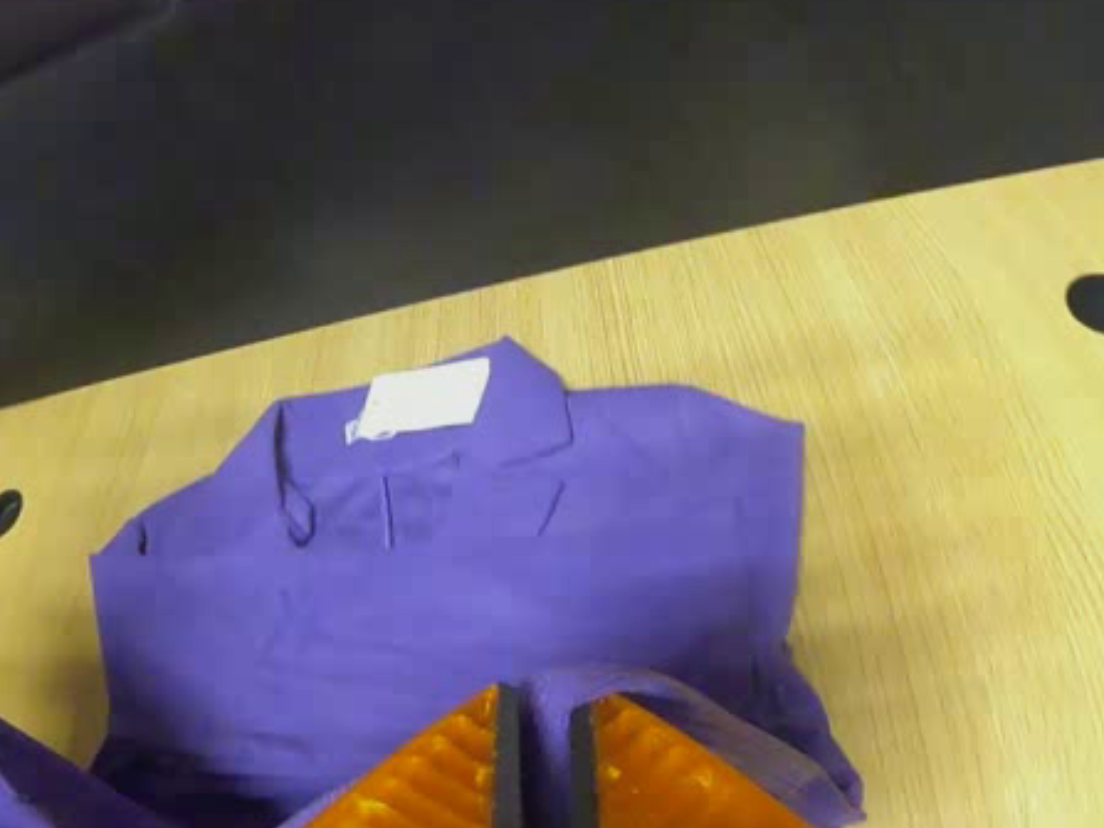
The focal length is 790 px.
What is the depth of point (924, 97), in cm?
39.9
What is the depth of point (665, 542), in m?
0.370
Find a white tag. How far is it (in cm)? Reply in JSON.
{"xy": [418, 396], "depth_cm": 49.3}
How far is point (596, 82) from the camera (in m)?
0.382
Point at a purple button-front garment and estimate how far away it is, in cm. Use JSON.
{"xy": [549, 544], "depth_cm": 39.0}
